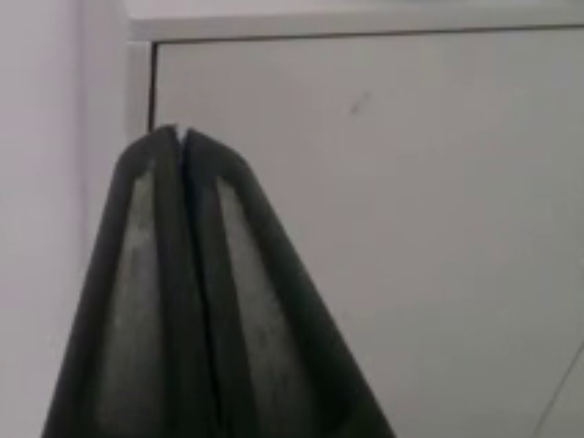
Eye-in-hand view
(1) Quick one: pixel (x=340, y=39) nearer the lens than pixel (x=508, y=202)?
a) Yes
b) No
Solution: a
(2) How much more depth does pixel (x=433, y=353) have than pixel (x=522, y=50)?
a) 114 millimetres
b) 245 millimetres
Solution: a
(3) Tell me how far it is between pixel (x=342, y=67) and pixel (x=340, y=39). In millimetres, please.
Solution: 12 millimetres
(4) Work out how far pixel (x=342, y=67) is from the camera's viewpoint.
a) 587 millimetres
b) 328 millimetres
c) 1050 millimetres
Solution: b
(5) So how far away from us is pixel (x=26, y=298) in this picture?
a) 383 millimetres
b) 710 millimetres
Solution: b
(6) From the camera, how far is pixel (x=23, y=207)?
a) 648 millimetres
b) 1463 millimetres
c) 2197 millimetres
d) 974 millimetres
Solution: a
